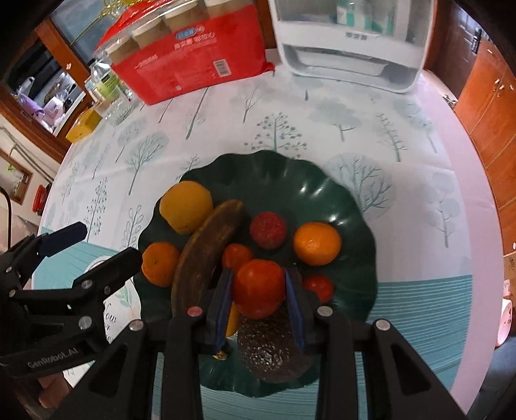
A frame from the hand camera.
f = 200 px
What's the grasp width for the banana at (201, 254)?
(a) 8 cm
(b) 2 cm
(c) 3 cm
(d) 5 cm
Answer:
c
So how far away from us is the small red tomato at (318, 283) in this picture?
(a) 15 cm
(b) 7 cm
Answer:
a
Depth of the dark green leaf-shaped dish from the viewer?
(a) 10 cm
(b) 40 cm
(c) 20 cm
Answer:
c
